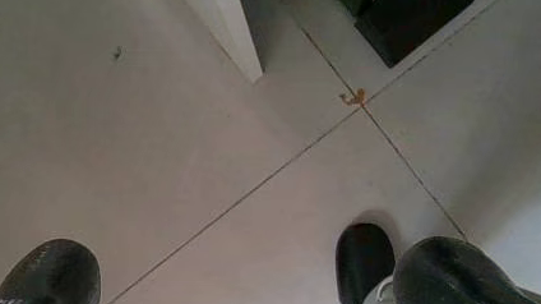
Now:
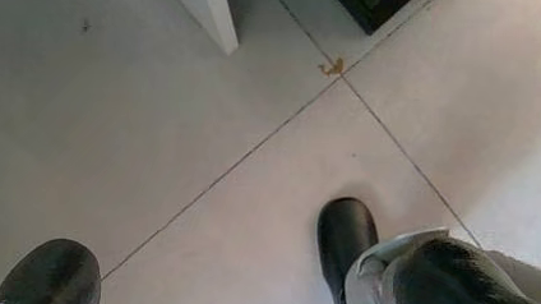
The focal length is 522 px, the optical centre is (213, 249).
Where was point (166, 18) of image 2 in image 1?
[195, 46]
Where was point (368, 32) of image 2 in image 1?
[389, 65]
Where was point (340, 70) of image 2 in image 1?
[360, 101]
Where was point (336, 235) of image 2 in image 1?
[354, 261]
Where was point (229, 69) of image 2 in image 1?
[253, 96]
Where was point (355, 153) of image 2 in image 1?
[373, 182]
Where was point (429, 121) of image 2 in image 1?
[447, 153]
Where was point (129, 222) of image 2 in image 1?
[151, 239]
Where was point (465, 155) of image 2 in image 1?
[482, 187]
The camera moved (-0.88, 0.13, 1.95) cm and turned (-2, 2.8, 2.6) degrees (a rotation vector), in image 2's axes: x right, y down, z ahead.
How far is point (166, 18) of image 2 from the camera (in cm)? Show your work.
In image 1: (195, 46)
Lens distortion: small
Corrected for the turn = (195, 46) rotated by (2, -2.8, -2.6) degrees = (159, 26)
Shift in y = 26 - 18 = 8 px, too small to triangulate
Depth by eye: about 60.6 cm
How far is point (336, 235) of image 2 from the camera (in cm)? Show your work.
In image 1: (354, 261)
Lens distortion: small
Corrected for the turn = (354, 261) rotated by (2, -2.8, -2.6) degrees = (327, 237)
Shift in x = 327 - 336 = -9 px, too small to triangulate
Depth by eye: about 59.0 cm
